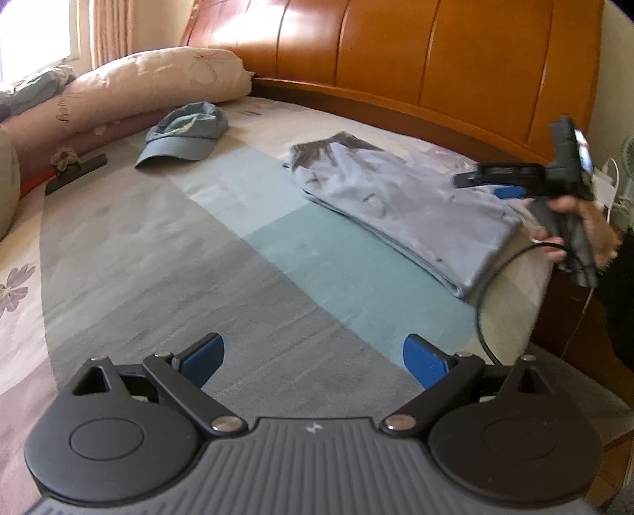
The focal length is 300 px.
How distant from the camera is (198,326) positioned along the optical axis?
22.3 cm

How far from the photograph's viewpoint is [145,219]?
0.337 m

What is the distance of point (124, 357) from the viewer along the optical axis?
19.5 cm

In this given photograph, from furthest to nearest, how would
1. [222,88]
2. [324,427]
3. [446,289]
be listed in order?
[222,88] → [446,289] → [324,427]

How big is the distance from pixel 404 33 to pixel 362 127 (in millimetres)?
272

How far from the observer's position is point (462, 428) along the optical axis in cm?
5.5

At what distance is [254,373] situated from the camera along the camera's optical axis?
19.8cm

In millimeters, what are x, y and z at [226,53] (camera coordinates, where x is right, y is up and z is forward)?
(-281, 695, 739)

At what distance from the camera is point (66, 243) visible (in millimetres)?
301

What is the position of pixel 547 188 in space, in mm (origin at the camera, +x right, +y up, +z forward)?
(243, 84, 230)

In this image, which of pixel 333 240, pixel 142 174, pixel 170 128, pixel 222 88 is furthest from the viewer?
pixel 222 88

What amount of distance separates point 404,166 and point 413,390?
1.111ft

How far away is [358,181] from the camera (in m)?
0.383

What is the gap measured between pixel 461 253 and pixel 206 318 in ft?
0.855

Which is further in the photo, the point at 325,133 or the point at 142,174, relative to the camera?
the point at 325,133

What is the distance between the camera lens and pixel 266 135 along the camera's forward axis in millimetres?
562

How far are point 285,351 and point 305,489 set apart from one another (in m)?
0.172

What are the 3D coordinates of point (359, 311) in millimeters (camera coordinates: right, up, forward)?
(38, -36, 245)

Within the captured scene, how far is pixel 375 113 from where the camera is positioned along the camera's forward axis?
64.2 cm

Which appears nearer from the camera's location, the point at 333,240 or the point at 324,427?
the point at 324,427

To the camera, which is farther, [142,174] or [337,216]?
[142,174]

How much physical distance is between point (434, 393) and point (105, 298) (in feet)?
0.960

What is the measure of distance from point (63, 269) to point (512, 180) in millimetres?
531
